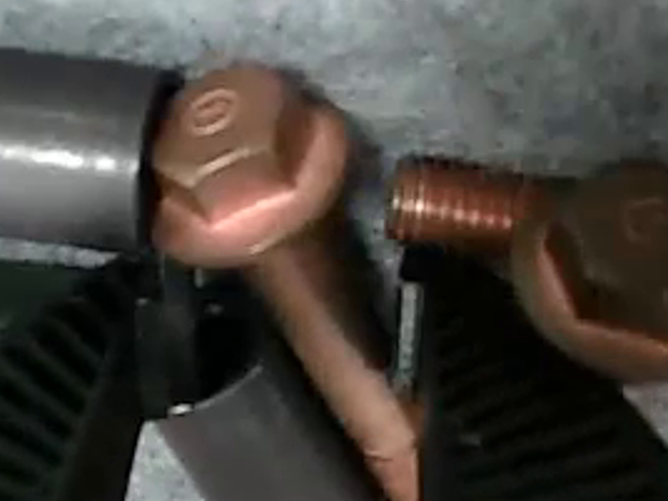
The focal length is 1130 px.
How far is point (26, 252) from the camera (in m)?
0.126
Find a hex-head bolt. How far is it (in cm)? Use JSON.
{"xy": [631, 280], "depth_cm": 9.2}
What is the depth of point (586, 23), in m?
0.100
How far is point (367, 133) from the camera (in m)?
0.111
